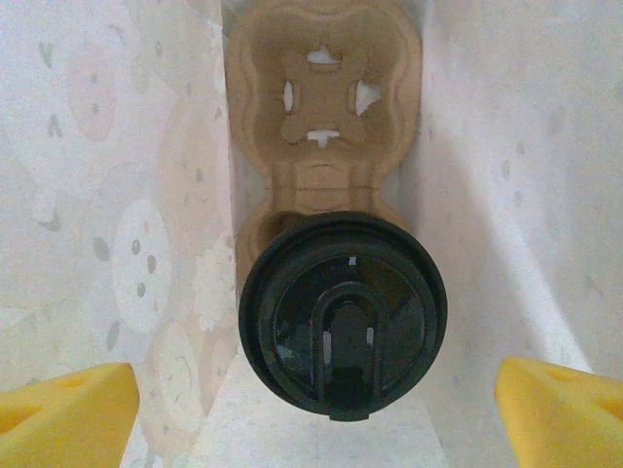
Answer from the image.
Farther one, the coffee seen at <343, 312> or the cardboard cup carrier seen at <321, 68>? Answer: the cardboard cup carrier
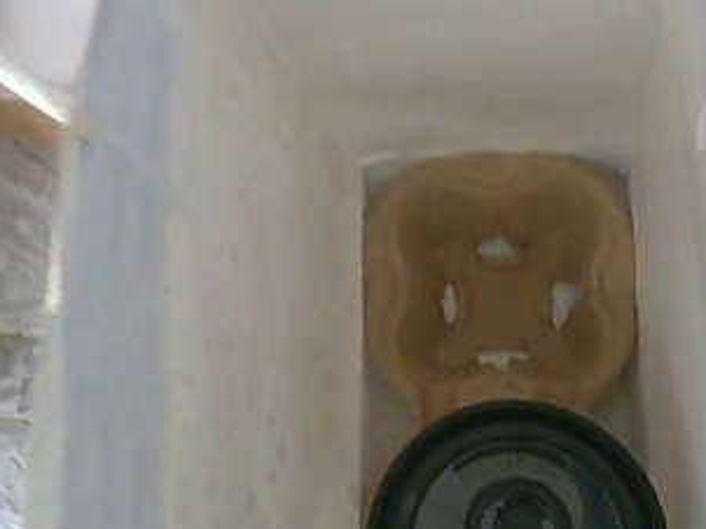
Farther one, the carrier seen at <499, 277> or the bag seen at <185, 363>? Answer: the carrier
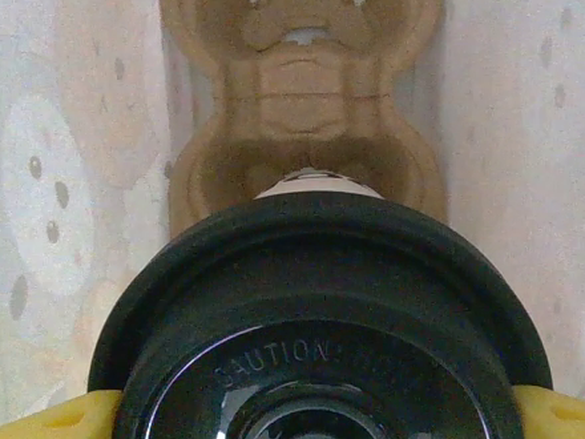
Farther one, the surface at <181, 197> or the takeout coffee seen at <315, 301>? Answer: the surface at <181, 197>
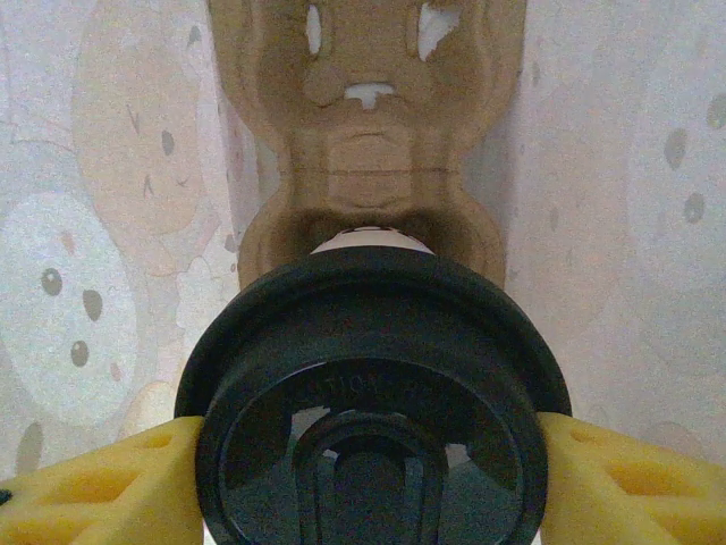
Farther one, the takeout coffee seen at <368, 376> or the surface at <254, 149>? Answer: the surface at <254, 149>
